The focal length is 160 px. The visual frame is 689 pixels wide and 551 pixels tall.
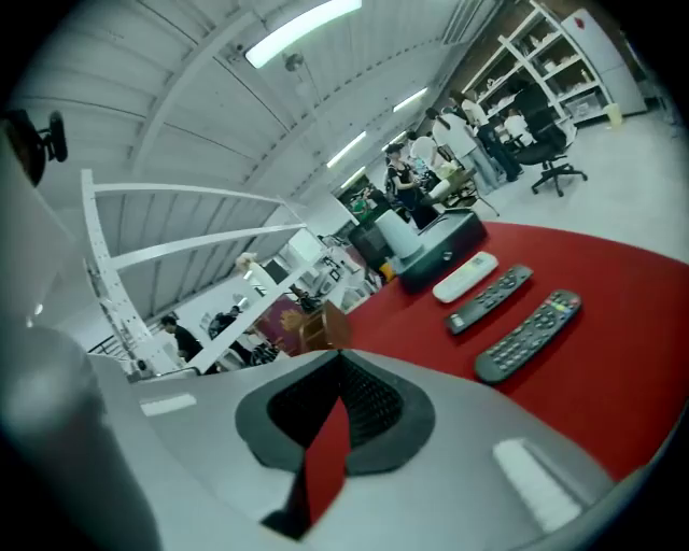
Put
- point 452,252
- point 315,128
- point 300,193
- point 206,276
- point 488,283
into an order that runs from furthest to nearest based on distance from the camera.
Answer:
point 300,193, point 315,128, point 206,276, point 452,252, point 488,283

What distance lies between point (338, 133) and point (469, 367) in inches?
171.49

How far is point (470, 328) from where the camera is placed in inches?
7.84

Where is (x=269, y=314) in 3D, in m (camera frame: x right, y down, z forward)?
(-0.213, 0.135, 0.451)

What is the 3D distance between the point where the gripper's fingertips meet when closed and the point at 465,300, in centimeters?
26.7

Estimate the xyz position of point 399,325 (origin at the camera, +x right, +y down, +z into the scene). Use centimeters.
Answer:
(12.8, 12.4, 33.8)

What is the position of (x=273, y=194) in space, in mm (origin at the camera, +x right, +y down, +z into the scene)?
(-1625, -1806, 3547)

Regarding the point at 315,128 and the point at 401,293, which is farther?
the point at 315,128

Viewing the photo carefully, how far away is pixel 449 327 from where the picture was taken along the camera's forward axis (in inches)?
8.58

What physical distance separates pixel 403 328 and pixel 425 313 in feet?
0.189

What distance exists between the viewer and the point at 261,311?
26.55 inches

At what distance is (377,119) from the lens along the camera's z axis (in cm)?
328.4

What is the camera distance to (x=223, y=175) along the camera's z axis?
1.922m

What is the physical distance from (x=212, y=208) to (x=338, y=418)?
149.3 cm

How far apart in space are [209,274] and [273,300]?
0.651m

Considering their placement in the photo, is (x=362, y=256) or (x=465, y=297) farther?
(x=362, y=256)

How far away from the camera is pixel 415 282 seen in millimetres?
368

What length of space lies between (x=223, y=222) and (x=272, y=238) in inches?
20.03

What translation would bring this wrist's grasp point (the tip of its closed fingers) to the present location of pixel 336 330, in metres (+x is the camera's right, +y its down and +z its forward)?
(-0.006, 0.101, 0.287)

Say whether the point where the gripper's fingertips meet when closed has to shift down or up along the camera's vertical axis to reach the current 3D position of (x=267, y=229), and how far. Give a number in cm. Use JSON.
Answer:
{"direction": "up", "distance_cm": 36.5}

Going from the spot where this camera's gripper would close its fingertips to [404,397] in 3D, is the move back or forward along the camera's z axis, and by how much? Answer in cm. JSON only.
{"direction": "back", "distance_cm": 5.7}

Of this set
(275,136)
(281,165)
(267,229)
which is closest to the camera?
(267,229)

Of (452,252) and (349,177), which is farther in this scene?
(349,177)

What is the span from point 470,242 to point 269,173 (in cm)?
345.0

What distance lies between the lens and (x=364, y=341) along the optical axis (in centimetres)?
38.5

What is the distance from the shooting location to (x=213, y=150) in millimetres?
1429

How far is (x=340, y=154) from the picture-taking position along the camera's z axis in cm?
323.6
